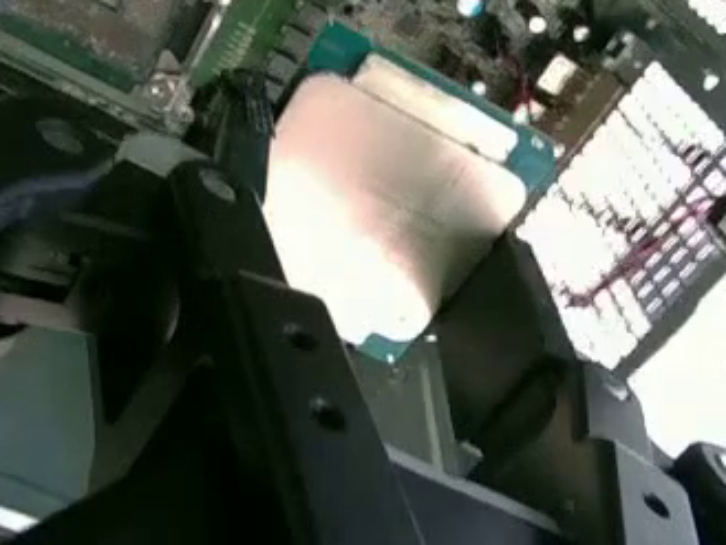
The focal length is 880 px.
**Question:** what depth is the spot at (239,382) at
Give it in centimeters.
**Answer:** 8.3 cm

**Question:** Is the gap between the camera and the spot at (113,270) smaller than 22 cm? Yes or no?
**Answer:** yes

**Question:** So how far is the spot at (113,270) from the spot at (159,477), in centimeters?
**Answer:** 3.9 cm

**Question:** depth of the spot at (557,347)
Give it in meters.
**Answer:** 0.134 m

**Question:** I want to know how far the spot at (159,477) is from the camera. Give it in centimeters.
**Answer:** 7.5 cm

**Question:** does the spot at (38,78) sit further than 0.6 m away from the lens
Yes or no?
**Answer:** no

